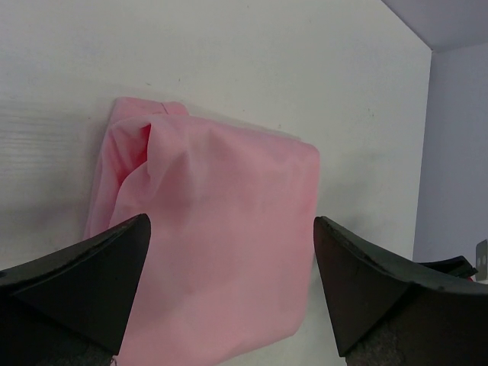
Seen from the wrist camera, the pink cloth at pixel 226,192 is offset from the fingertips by 0.3 inches to the left.
